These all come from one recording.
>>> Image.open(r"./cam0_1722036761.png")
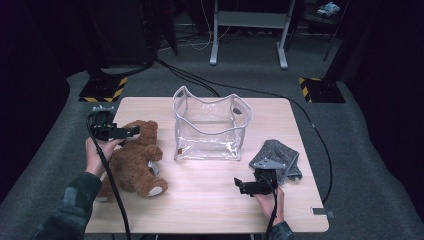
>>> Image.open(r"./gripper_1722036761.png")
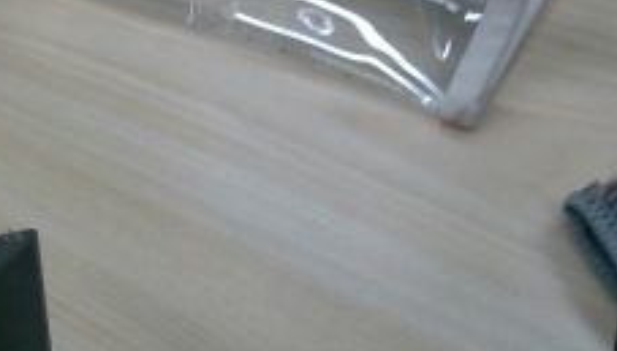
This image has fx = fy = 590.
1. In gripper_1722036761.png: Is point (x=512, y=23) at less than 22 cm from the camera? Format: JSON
{"value": true}
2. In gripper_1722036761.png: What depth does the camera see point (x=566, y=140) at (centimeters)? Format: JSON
{"value_cm": 17.2}
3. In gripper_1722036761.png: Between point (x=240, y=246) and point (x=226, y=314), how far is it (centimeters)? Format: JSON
{"value_cm": 2.0}
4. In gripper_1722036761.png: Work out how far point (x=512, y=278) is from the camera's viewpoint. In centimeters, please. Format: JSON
{"value_cm": 14.9}
